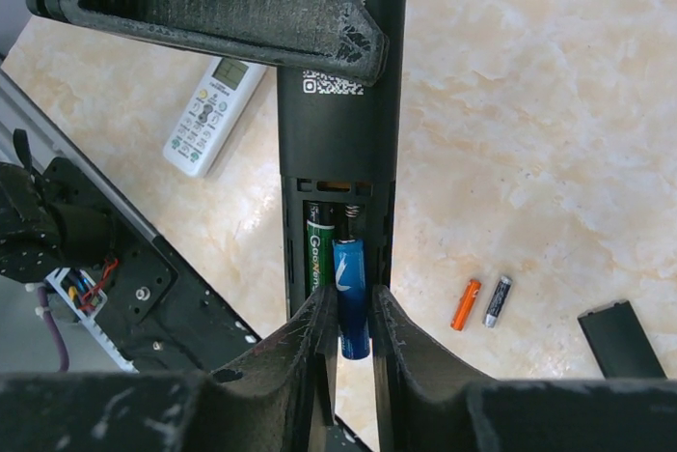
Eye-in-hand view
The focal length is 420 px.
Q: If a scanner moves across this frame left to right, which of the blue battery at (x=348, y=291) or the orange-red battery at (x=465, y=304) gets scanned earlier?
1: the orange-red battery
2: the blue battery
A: 2
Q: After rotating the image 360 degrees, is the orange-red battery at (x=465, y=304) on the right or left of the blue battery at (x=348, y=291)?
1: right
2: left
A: 1
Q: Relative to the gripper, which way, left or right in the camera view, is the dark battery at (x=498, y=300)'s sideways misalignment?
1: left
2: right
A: 2
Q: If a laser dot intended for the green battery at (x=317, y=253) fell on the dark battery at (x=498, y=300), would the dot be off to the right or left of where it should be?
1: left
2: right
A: 2
